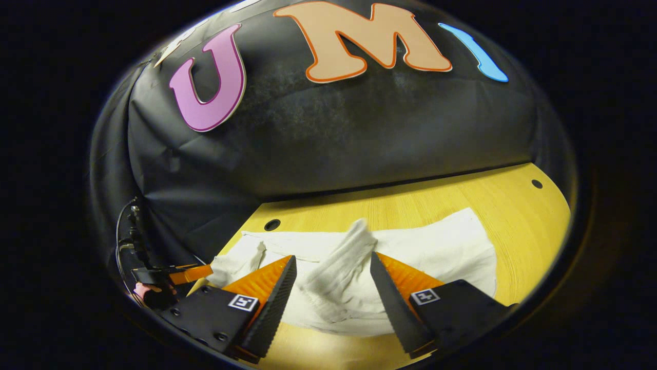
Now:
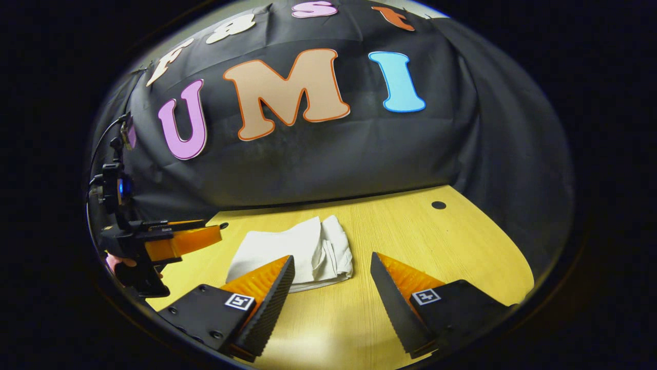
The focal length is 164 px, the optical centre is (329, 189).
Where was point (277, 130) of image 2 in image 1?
[369, 72]
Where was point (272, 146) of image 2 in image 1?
[360, 95]
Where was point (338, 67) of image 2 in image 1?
[422, 24]
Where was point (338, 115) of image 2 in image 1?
[442, 68]
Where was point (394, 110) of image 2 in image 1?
[490, 77]
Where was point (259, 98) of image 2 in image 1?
[338, 32]
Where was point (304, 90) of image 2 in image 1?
[396, 34]
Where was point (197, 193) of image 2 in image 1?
[230, 180]
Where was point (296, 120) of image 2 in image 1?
[396, 63]
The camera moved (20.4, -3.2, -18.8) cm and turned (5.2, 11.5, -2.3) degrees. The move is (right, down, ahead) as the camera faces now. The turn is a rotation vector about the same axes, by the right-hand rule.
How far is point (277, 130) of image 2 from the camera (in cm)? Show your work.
Match in image 1: (369, 72)
Lens distortion: too large to triangulate
Depth ~ 47.2 cm
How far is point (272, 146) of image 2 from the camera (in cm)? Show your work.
Match in image 1: (360, 95)
Lens distortion: too large to triangulate
Depth ~ 50.5 cm
